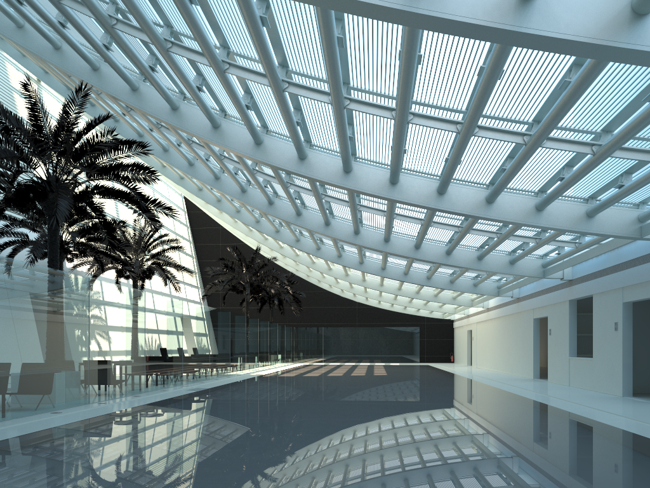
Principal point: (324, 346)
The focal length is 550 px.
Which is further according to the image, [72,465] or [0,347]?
[0,347]

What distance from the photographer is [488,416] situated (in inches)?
389

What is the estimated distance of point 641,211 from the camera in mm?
10583

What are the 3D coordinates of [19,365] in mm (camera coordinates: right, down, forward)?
(-5131, 301, 9290)

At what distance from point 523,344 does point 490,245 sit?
8323 millimetres

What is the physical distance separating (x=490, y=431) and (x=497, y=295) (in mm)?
15619

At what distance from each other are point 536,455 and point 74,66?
11693 millimetres

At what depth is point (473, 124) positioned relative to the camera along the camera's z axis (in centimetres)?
751

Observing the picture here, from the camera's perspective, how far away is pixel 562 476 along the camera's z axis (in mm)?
5306

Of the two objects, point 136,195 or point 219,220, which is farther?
point 219,220

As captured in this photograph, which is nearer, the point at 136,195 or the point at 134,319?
the point at 136,195

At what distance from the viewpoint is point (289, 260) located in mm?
35745

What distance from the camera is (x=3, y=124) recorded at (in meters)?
11.9

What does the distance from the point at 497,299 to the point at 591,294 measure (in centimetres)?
1144

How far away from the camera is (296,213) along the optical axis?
17191mm

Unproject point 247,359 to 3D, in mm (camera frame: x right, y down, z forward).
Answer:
(-3637, 606, 26100)

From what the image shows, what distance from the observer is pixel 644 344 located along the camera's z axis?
14221 mm

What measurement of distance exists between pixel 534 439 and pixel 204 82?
27.0 feet

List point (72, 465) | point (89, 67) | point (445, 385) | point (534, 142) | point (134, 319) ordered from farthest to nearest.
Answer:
point (445, 385) → point (134, 319) → point (89, 67) → point (534, 142) → point (72, 465)

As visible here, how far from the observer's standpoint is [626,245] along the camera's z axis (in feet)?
42.5

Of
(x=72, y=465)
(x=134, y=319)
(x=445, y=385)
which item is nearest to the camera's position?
(x=72, y=465)

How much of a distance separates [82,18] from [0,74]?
49.7 ft

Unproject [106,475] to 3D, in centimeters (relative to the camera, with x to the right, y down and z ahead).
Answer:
(-211, 124, 533)
